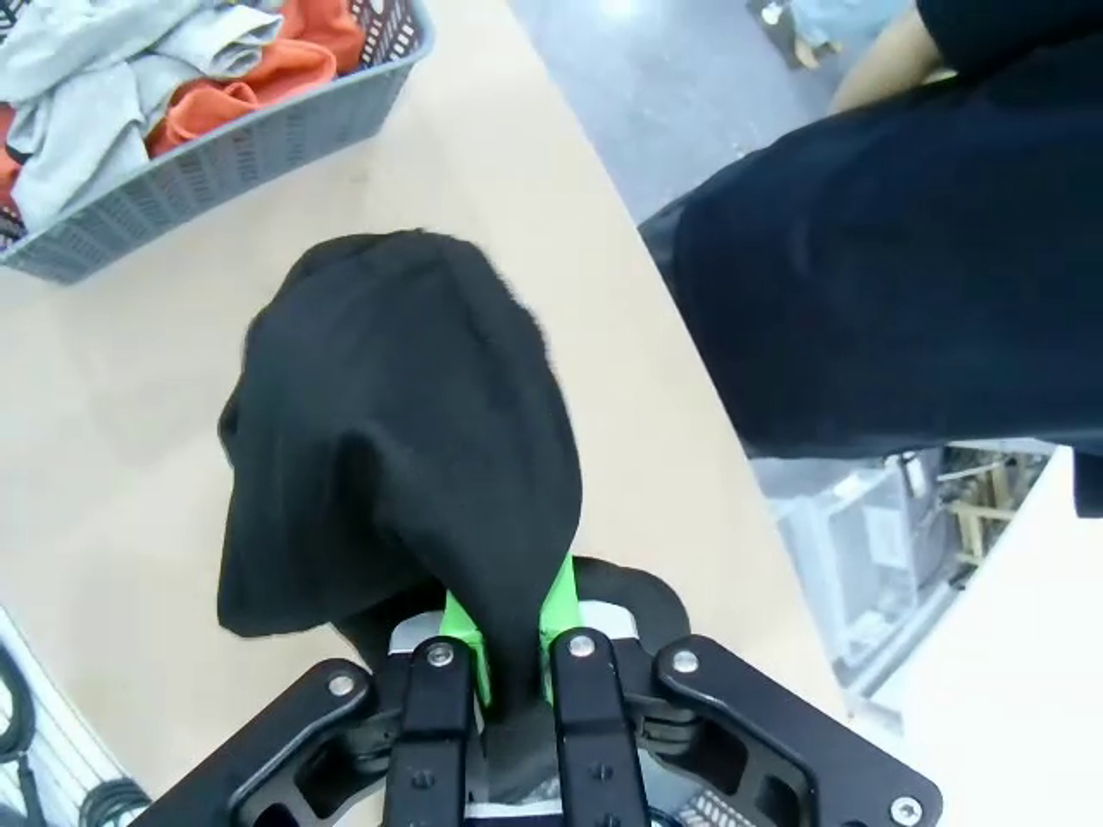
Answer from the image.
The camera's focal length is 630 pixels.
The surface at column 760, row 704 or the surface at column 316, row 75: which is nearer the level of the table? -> surface at column 316, row 75
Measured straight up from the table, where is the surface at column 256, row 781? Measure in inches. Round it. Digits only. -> 15
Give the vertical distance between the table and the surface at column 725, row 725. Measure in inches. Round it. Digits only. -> 15
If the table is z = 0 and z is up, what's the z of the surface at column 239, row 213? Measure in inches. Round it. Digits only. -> 0
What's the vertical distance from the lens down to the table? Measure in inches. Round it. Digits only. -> 18
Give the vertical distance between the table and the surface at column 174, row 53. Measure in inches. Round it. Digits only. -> 6
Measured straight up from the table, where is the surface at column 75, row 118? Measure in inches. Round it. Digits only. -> 5
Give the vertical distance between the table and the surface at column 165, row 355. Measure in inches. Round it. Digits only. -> 0
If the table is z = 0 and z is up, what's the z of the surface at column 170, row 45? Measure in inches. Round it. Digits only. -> 6
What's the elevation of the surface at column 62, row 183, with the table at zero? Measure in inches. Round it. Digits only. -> 4
